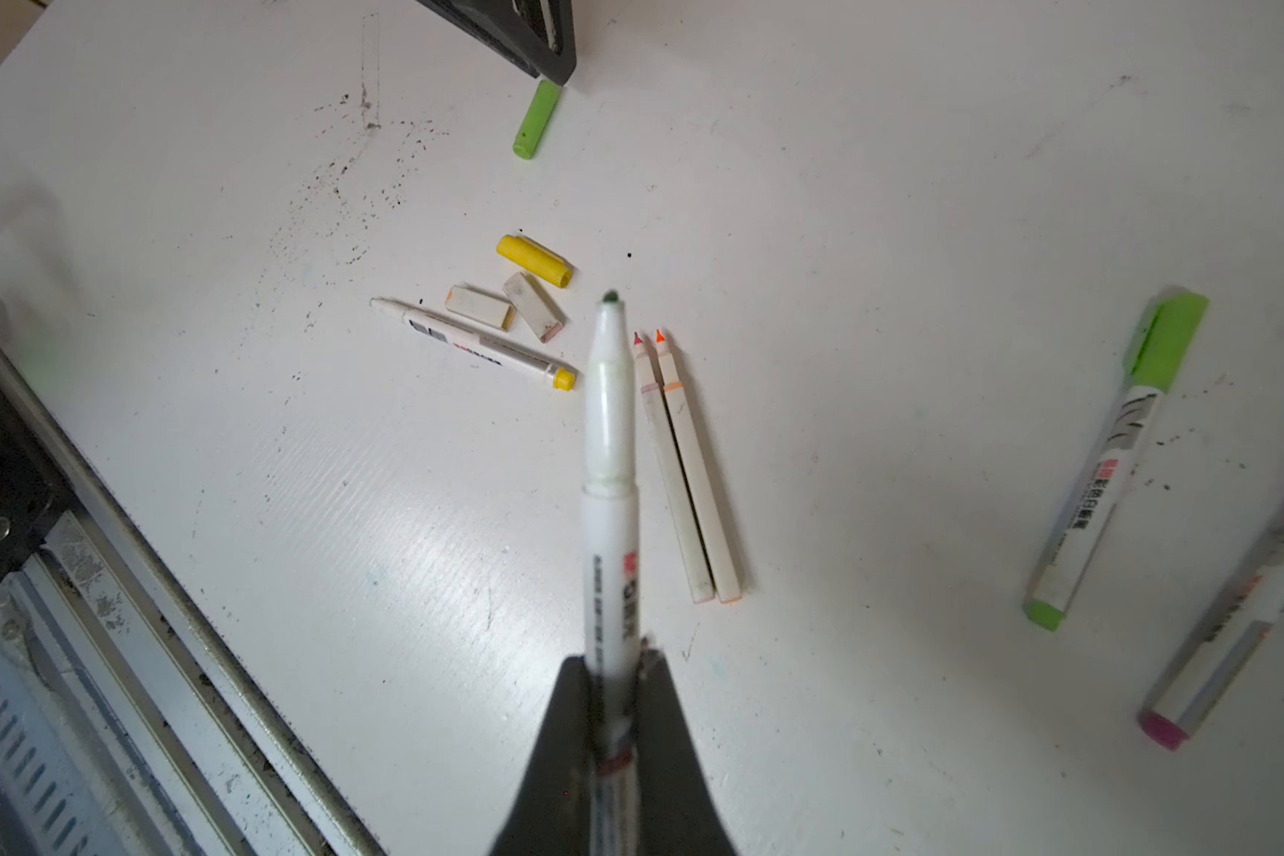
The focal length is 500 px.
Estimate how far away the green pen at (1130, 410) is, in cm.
19.6
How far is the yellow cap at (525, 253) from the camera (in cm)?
27.2
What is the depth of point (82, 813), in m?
0.255
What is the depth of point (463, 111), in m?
0.303
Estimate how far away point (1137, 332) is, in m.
0.212
